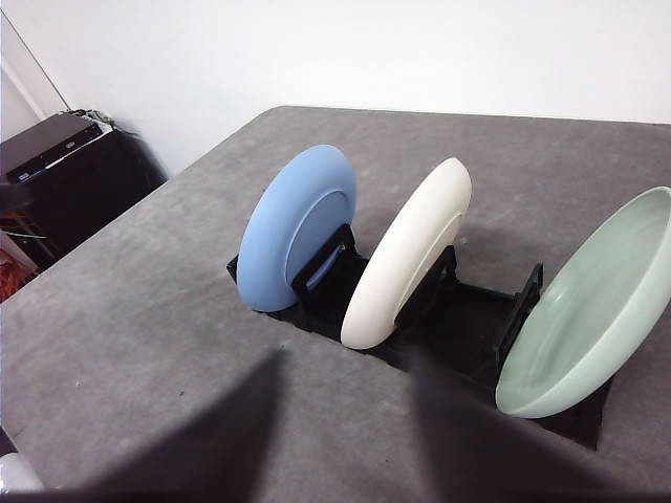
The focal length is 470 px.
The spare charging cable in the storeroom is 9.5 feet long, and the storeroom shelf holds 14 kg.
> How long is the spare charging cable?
The spare charging cable is 9.5 feet long.
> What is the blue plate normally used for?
It is normally used for serving or holding food.
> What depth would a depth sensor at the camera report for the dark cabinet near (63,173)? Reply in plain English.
Estimated at 1.598 m.
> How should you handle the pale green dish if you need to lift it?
Grip it gently but securely by the rim and lift it slowly so it doesn't knock against anything.
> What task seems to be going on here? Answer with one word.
Racking
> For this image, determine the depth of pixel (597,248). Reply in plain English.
It's 0.410 m away.
